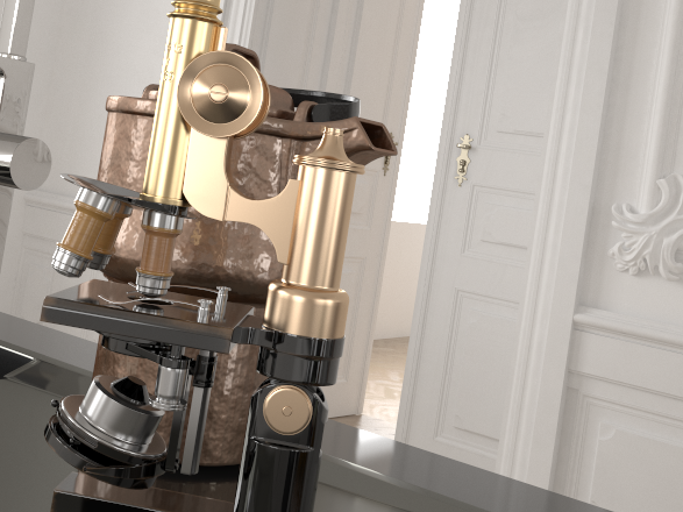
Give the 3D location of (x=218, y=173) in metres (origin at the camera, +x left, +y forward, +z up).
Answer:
(0.06, 0.49, 0.04)

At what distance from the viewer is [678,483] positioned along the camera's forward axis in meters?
2.98

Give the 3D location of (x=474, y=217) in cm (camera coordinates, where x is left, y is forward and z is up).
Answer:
(-50, 394, 15)

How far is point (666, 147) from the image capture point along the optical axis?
300cm

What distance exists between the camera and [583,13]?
123 inches

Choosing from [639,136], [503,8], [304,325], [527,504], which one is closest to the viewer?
[304,325]

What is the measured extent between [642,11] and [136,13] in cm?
205

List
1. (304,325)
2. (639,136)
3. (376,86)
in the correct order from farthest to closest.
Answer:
1. (376,86)
2. (639,136)
3. (304,325)

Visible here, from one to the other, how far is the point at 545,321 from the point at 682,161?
2.03ft

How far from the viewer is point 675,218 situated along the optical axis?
297 centimetres

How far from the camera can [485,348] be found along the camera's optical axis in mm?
3896

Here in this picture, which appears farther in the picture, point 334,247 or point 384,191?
point 384,191

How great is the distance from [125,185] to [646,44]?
105 inches

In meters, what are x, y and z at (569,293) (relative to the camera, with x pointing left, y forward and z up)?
(-0.67, 3.11, -0.11)

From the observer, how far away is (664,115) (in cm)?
298

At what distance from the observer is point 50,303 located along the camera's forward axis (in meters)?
0.46

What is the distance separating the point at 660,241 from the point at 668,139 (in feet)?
0.96

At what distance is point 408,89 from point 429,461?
410 cm

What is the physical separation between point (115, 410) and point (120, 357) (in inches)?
8.0

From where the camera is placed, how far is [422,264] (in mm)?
4043

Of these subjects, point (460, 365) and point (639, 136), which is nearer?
point (639, 136)

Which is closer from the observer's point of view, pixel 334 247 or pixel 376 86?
pixel 334 247

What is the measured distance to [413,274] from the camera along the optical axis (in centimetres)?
756
